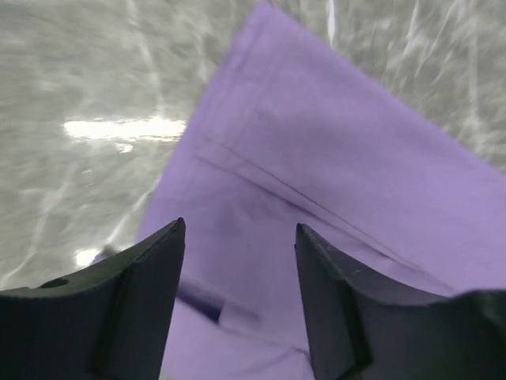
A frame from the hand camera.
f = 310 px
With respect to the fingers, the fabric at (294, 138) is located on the right.
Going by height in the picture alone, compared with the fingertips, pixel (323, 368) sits lower.
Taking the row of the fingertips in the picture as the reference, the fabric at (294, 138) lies above it.
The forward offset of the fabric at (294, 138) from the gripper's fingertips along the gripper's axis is 9 cm.
